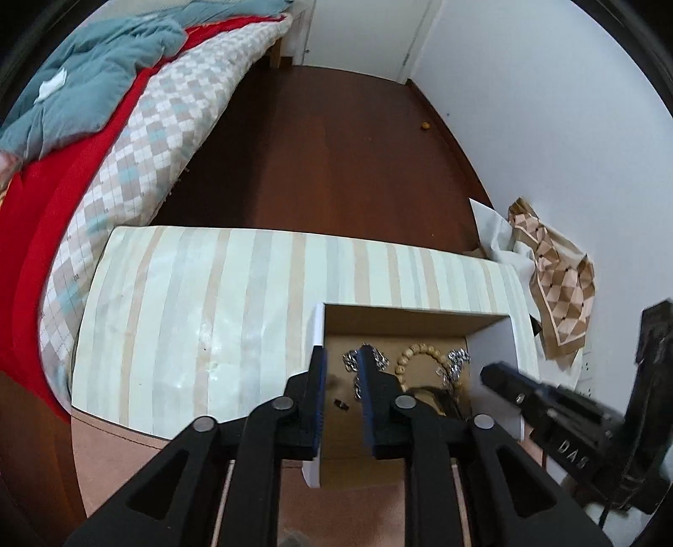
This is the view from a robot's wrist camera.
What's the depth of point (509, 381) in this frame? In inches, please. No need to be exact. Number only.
5

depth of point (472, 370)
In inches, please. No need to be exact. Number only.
9

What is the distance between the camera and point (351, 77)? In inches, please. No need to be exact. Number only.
58

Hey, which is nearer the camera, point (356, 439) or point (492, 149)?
point (356, 439)

